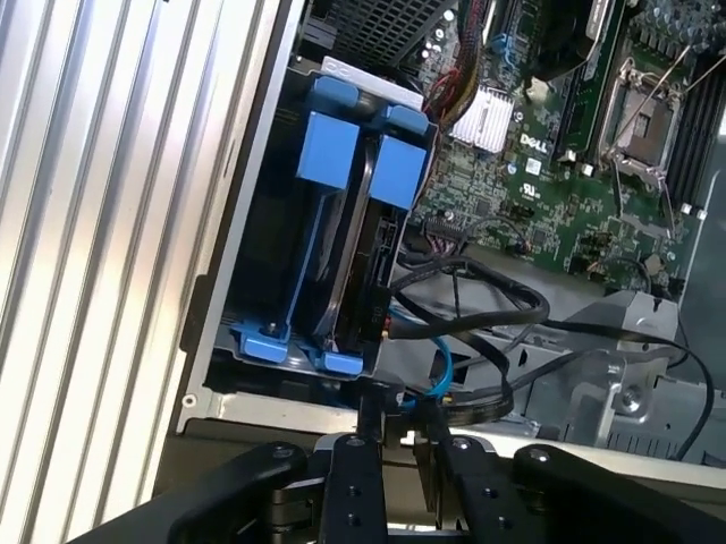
[request] Which is further off, the spot at (110, 358) or the spot at (532, 255)?
[reply] the spot at (532, 255)
[request] Which is further off, the spot at (211, 483) or the spot at (72, 263)?
[reply] the spot at (72, 263)
[request] Please tell me the depth of the spot at (149, 448) as seen from the camera.
[reply] 30.1 cm
[request] How far is the spot at (50, 486) from where the picture was taken?
[reply] 28.5 cm
